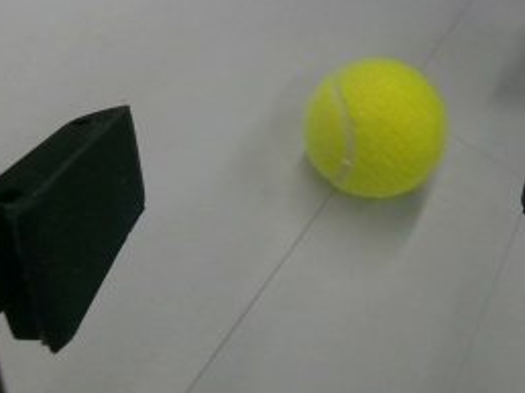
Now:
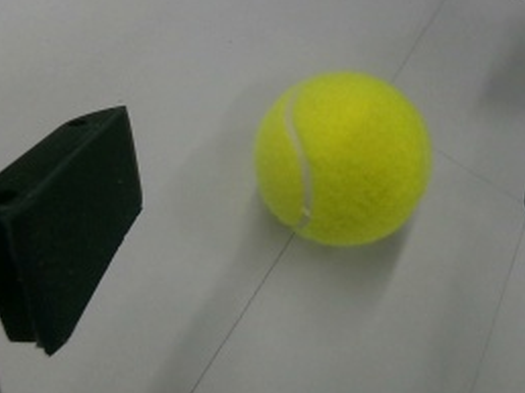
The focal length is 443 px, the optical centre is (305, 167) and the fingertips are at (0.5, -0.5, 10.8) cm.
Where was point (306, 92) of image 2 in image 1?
[349, 69]
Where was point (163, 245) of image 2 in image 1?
[225, 199]
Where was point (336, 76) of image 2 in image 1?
[372, 58]
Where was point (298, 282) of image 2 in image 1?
[335, 230]
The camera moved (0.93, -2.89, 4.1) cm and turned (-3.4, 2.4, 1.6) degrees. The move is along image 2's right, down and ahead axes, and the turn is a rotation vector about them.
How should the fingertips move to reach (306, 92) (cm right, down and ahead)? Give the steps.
In image 1: (349, 69)
Lens distortion: small
Without the rotation = (349, 69) rotated by (3.4, -2.4, -1.6) degrees = (328, 40)
Parallax in y = 40 - 92 = -52 px
Pixels from centre = 40 - 167 = -127 px
Depth = (focal length * move down - pixels from centre * move ahead) / parallax = (443 * (-2.89) - (-127) * 4.1) / (-52) = (-1280.27 - (-520.7)) / (-52) = -759.57 / (-52) = 14.6 cm
Right of the camera = (x - centre x) * depth / focal length = (306 - 305) * 14.6 / 443 = 0.0 cm
Down from the camera = (y - centre y) * depth / focal length = (92 - 167) * 14.6 / 443 = -2.5 cm
From the fingertips = (right, down, depth) - fingertips = (0.0, -2.5, 14.6) - (0.5, -0.5, 10.8) = (-0.5, -2.0, 3.8) cm
Between the fingers? no
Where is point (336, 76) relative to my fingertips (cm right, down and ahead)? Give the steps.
In image 1: (372, 58)
Lens distortion: small
Without the rotation = (372, 58) rotated by (3.4, -2.4, -1.6) degrees = (351, 29)
Parallax in y = 29 - 76 = -47 px
Pixels from centre = 29 - 167 = -138 px
Depth = (focal length * move down - pixels from centre * move ahead) / parallax = (443 * (-2.89) - (-138) * 4.1) / (-47) = (-1280.27 - (-565.8)) / (-47) = -714.47 / (-47) = 15.2 cm
Right of the camera = (x - centre x) * depth / focal length = (336 - 305) * 15.2 / 443 = 1.1 cm
Down from the camera = (y - centre y) * depth / focal length = (76 - 167) * 15.2 / 443 = -3.1 cm
From the fingertips = (right, down, depth) - fingertips = (1.1, -3.1, 15.2) - (0.5, -0.5, 10.8) = (0.6, -2.6, 4.4) cm
Between the fingers? no
